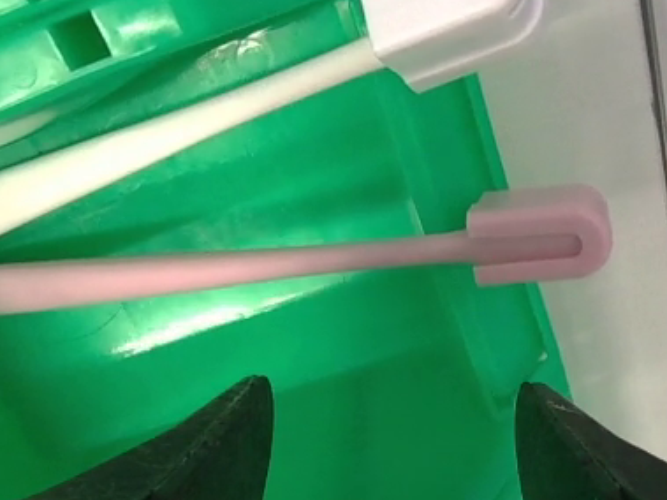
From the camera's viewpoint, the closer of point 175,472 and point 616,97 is point 175,472.
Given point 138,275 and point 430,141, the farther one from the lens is point 138,275.
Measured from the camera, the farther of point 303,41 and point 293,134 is point 293,134.
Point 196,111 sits fifteen centimetres from the camera.
